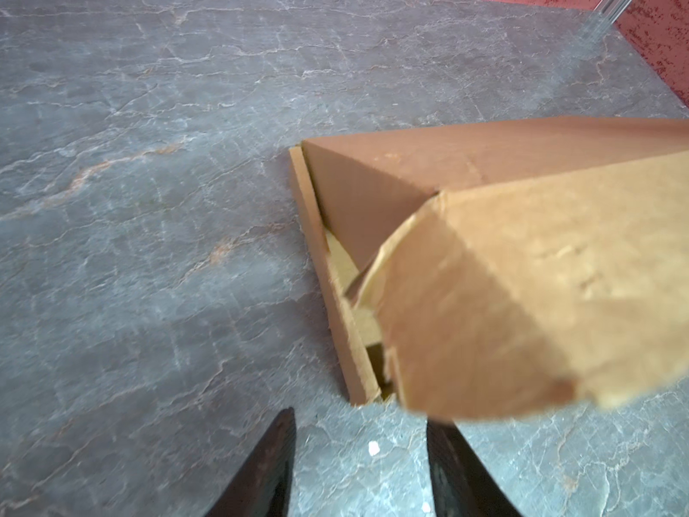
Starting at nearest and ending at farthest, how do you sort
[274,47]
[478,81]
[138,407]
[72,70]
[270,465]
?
[270,465], [138,407], [72,70], [274,47], [478,81]

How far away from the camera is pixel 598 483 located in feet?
0.642

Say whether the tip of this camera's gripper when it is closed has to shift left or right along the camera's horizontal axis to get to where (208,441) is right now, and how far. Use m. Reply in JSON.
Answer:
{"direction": "left", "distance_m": 0.083}

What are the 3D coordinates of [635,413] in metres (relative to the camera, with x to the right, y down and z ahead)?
(0.235, 0.116, 0.221)

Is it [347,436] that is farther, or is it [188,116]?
[188,116]

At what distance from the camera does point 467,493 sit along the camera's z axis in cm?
5.9

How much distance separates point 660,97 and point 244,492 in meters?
0.713

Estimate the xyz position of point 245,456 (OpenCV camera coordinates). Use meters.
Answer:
(-0.057, 0.107, 0.173)

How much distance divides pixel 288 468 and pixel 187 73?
0.325 meters

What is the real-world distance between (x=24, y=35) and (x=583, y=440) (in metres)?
0.553

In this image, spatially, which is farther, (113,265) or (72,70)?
(72,70)

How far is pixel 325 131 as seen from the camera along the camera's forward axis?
28.5 centimetres

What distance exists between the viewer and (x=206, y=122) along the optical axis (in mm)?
265

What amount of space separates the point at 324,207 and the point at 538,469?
0.726 ft

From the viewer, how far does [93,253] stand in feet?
0.673

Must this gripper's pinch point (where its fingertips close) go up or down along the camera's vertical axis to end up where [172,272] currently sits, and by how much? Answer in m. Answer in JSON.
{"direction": "up", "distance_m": 0.041}

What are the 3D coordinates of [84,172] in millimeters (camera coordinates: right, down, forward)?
(-193, -60, 227)

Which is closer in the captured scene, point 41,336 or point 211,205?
point 41,336

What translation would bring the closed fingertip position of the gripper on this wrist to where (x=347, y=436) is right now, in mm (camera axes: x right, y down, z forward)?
(-2, 54, 90)

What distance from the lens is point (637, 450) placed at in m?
0.209

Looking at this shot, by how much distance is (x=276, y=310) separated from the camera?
0.208 m

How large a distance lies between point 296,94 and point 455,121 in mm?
177

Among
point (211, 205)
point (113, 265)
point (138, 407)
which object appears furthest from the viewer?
point (211, 205)

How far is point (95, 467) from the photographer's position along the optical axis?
0.531 feet

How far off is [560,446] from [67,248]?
0.364m

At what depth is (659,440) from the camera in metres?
0.215

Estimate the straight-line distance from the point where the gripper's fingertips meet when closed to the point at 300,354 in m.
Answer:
0.111
